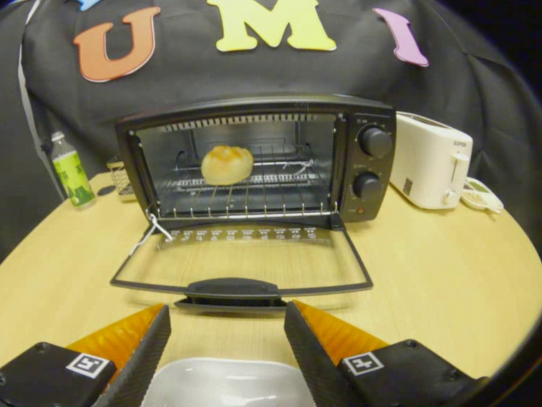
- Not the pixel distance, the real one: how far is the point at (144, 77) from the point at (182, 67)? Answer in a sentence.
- The straight-line distance between the point at (144, 77) and the point at (182, 67) is 11.3cm.
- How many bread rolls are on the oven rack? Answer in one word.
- One
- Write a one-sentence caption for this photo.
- A robot gripper faces an open toaster oven with a bread roll inside.
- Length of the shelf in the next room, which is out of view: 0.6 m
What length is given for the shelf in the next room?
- 0.6 m
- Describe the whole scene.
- A black toaster oven sits on a light wooden table with its door open and a bread roll on the rack inside. A bottle with a green label stands to the left and a white toaster to the right, with a black cloth and colourful letters behind. Two gripper fingers with orange parts reach in from the bottom, with a pale dish between them.
